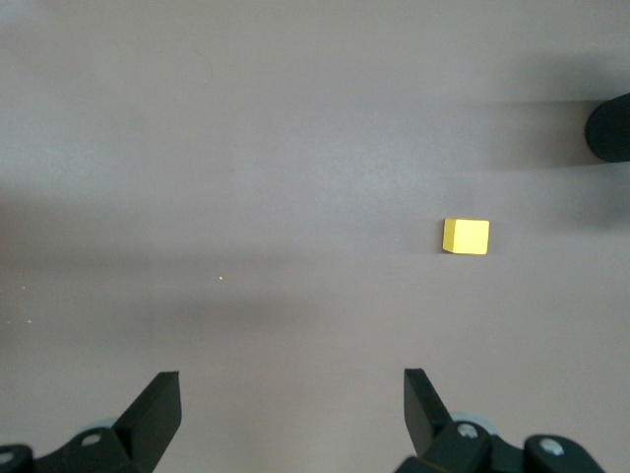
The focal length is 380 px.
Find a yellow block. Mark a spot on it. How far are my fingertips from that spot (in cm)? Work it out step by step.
Where the fingertips would meet: pixel (292, 376), depth: about 16.4 cm
Yellow block: pixel (465, 236), depth: about 55.0 cm
Forward = object depth - fingertip depth = 55.0 - 16.4 = 38.6 cm
Right of the fingertips: about 22.4 cm
Down from the fingertips: about -6.3 cm
Total distance = sqrt(forward^2 + right^2 + down^2) = sqrt(38.6^2 + 22.4^2 + (-6.3)^2) = 45.1 cm
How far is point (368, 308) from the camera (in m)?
0.603
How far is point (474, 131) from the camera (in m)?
0.581
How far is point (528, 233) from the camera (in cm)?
59.4
